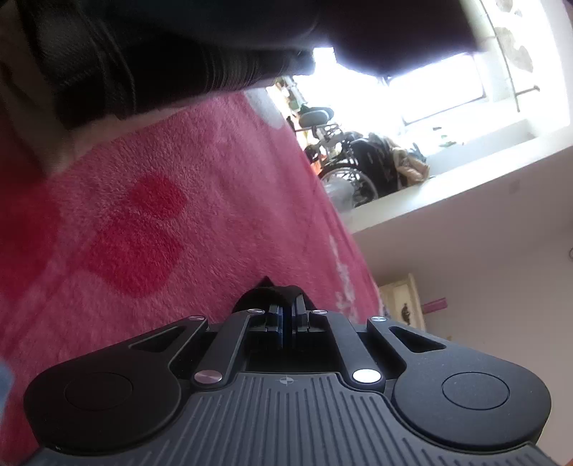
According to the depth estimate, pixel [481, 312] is one hundred thirty-six centimetres from the camera.
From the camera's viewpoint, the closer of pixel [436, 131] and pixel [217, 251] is pixel [217, 251].
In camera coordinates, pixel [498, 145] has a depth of one hundred forty-one centimetres.
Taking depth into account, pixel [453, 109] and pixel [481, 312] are two hundred fourteen centimetres apart.
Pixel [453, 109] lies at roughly two hundred twenty-seven centimetres from the camera.
